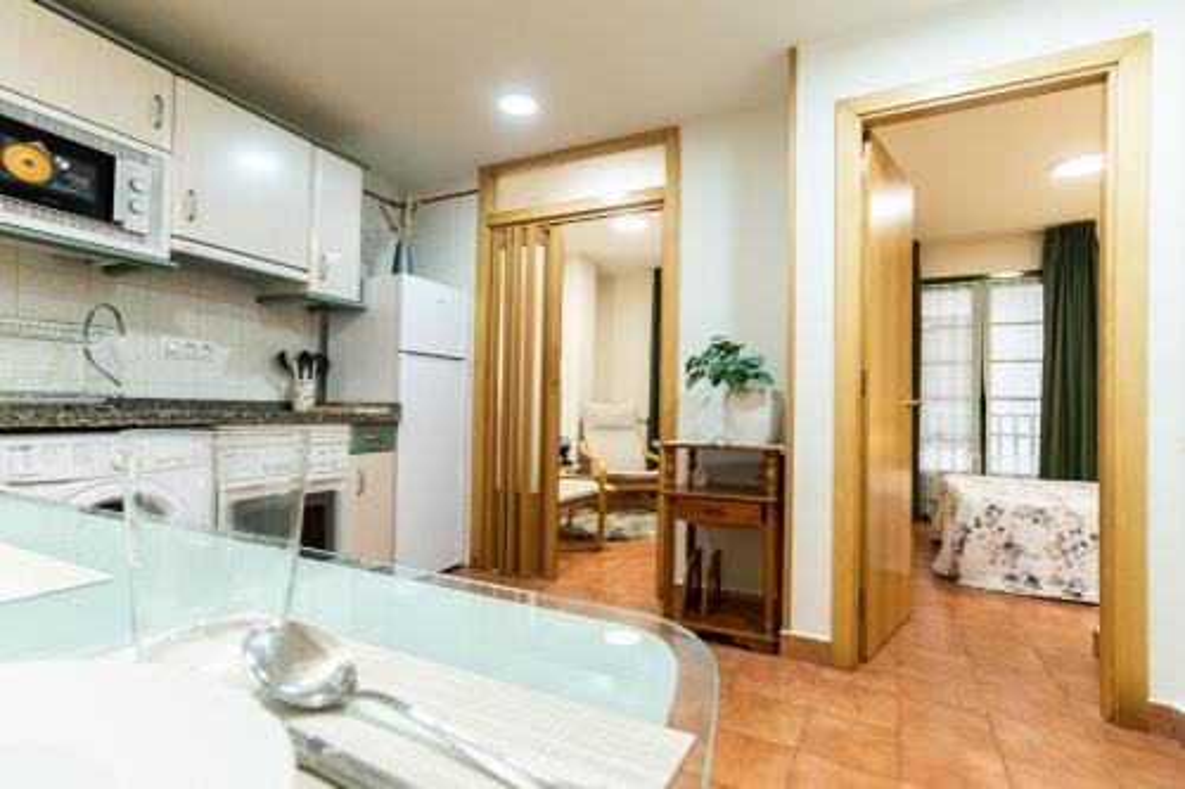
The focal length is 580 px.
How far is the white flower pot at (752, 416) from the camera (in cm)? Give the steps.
Edges: (722, 416), (782, 416)
Real size: about 25.0 cm
Apparent size = 782 - 722 = 60 px
Depth = focal length * real size / apparent size = 580 * 25.0 / 60 = 241.7 cm
